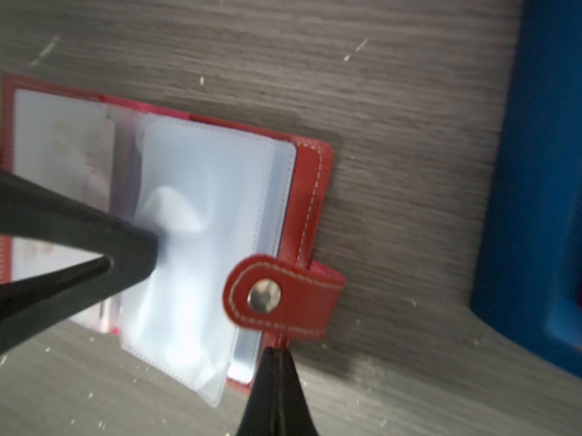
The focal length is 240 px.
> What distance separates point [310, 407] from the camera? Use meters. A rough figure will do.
around 0.10 meters
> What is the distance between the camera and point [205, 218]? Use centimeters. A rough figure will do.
around 9 centimeters
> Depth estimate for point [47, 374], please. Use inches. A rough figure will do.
around 5 inches
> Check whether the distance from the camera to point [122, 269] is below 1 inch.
nope
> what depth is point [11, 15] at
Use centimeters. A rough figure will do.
around 11 centimeters
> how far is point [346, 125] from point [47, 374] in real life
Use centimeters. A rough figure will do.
around 21 centimeters
